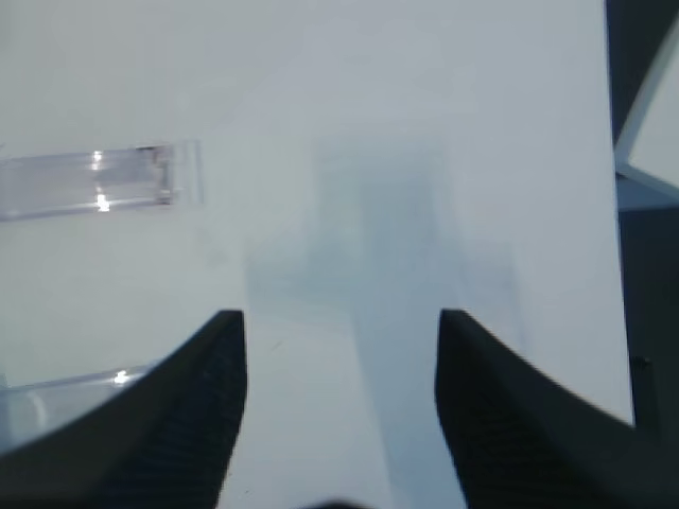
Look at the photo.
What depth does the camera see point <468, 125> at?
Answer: 0.334 m
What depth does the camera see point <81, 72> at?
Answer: 0.292 m
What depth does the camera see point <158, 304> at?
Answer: 0.302 m
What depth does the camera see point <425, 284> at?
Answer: 0.330 m
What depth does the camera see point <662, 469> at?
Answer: 0.059 m
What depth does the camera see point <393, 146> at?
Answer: 0.325 m
